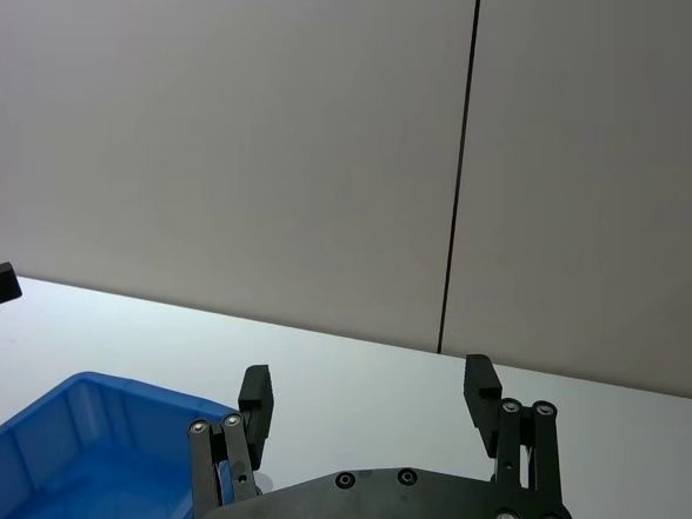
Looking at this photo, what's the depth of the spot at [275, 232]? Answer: 0.581 m
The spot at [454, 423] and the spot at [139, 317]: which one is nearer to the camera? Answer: the spot at [454, 423]
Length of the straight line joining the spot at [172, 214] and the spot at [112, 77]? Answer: 0.181 m
